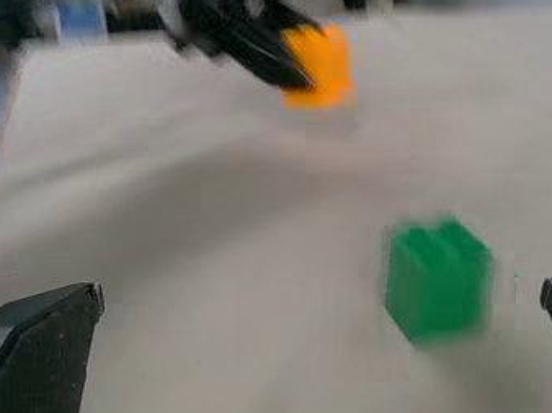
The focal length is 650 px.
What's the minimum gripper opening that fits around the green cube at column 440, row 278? 4.5 centimeters
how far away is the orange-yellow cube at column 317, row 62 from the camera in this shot 39.9 centimeters
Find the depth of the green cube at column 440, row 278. 24.9 centimeters
